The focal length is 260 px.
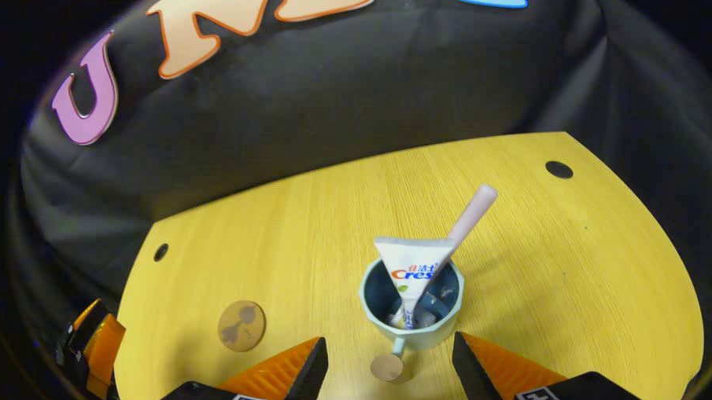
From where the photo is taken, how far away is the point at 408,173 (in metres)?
0.426

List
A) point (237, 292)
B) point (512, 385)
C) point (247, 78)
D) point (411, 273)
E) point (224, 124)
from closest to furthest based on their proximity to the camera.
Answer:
point (512, 385)
point (411, 273)
point (237, 292)
point (247, 78)
point (224, 124)

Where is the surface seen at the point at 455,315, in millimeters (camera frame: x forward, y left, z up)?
(143, -66, -87)

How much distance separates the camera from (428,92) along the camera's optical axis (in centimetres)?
40.2

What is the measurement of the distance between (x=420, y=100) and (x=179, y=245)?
577mm

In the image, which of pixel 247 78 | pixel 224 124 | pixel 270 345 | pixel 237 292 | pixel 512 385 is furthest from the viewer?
pixel 224 124

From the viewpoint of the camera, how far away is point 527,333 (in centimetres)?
17.3

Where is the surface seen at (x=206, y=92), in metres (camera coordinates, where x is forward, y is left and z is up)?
(0.353, 0.271, 0.228)

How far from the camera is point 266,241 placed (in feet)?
1.238

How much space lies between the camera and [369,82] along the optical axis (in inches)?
15.27

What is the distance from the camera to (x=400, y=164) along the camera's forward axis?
1.487 ft

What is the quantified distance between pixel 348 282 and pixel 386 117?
1.070ft

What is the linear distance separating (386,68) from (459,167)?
23.2 centimetres

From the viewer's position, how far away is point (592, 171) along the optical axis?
1.015 ft

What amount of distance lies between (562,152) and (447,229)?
0.338 m

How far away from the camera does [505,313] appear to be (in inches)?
7.88

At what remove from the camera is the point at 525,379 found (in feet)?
0.202

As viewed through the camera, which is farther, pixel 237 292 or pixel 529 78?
pixel 529 78

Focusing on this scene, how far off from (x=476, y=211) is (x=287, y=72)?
0.387 meters

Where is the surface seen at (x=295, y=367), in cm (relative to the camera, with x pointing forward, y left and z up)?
(9.6, 3.4, -9.1)

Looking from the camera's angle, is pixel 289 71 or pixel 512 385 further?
pixel 289 71

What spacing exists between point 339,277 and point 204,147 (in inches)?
15.41
